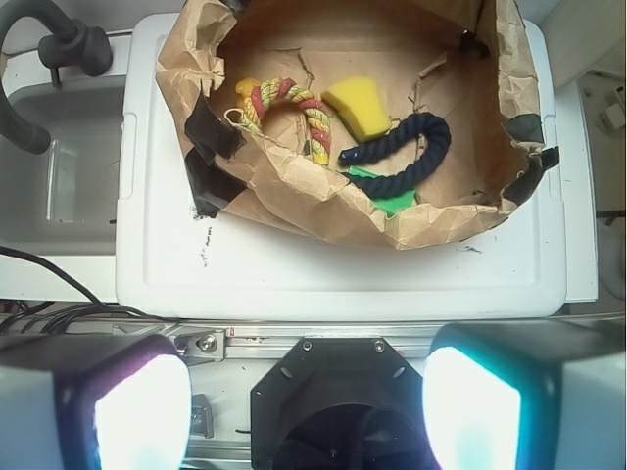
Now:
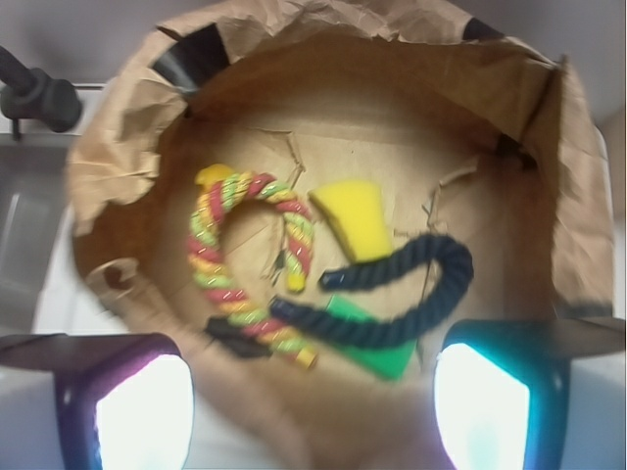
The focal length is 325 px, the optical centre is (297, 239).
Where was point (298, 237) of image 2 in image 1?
[319, 126]
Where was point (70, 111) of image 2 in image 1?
[105, 55]
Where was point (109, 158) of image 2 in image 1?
[188, 63]
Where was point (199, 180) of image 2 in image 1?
[238, 89]
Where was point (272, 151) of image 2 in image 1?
[287, 66]
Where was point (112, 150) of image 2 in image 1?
[192, 56]
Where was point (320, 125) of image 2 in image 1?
[324, 42]
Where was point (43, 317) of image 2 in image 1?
[119, 219]
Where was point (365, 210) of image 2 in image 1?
[367, 100]
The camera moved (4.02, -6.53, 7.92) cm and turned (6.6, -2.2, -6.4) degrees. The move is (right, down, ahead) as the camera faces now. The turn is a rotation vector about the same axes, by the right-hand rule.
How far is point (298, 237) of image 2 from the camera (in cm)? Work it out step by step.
In image 1: (319, 126)
Lens distortion: small
Corrected for the turn = (319, 126) rotated by (-6.6, 2.2, 6.4) degrees = (341, 170)
Disparity in y = 170 - 237 = -67 px
Pixels from centre = 170 - 239 = -69 px
Depth = (focal length * move down - pixels from centre * move ahead) / disparity = (325 * (-6.53) - (-69) * 7.92) / (-67) = (-2122.25 - (-546.48)) / (-67) = -1575.77 / (-67) = 23.5 cm
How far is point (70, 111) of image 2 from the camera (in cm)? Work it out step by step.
In image 1: (105, 55)
Lens distortion: too large to triangulate
Depth by eye ~ 31.1 cm
